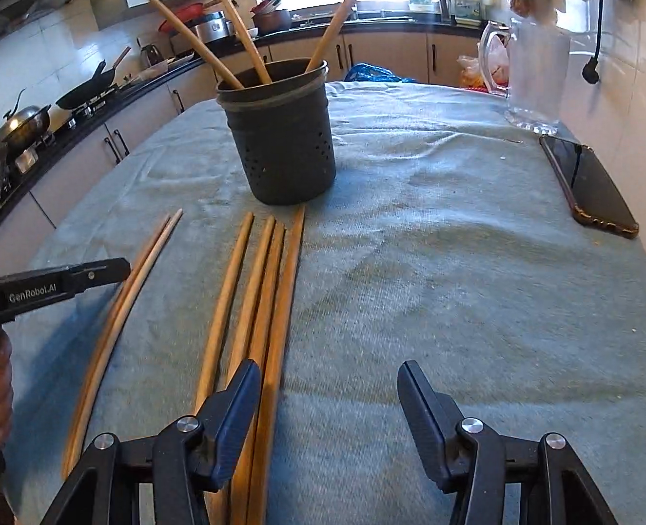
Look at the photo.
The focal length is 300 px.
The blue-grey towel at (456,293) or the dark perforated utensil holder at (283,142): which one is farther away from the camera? The dark perforated utensil holder is further.
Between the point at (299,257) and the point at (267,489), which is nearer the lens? That would be the point at (267,489).
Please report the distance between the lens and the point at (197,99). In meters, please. The point at (197,99) sits about 1.281 m away.
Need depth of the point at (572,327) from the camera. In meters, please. Approximately 0.128 m.
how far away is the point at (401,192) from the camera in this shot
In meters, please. Roughly 0.226 m.
